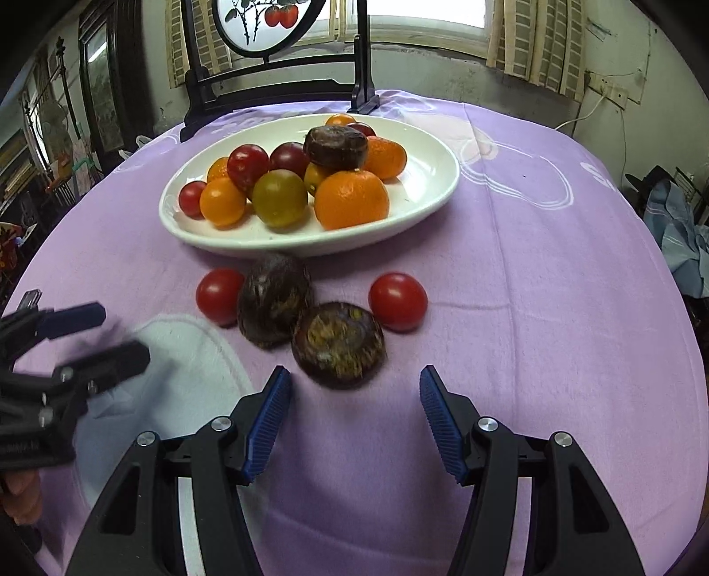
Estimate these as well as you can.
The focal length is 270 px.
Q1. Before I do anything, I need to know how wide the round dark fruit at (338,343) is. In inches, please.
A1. 1.6 inches

